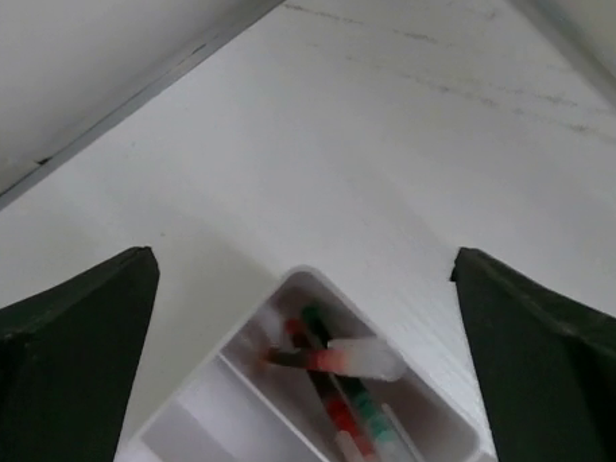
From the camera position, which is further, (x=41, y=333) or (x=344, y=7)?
(x=344, y=7)

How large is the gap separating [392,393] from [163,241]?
178 millimetres

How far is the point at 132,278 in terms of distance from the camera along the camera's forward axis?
134mm

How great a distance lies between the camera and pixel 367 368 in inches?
8.50

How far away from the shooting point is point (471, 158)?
0.35m

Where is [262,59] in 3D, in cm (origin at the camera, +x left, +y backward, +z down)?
(3.1, -35.1, -11.5)

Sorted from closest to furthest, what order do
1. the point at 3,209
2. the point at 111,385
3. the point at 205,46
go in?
the point at 111,385
the point at 3,209
the point at 205,46

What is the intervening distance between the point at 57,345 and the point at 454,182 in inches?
11.38

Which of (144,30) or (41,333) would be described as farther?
(144,30)

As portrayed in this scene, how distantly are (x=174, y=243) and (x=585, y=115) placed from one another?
29.1 cm

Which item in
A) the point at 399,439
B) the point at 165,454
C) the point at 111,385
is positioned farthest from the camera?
the point at 165,454

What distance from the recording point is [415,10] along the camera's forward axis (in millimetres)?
362

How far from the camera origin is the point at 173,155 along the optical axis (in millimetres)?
338

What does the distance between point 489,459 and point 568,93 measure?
272mm

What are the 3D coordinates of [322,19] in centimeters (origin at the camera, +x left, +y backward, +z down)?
(-1.0, -35.7, -14.7)

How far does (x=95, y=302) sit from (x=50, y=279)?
0.24 metres

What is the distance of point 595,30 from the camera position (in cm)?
37.0

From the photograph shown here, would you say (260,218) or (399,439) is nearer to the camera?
(399,439)

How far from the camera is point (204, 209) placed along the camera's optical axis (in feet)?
1.09

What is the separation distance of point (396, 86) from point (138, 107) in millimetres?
173

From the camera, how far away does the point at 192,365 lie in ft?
1.05

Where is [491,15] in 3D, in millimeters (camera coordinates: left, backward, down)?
(-132, -365, -155)

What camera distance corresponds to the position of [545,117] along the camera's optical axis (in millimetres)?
354
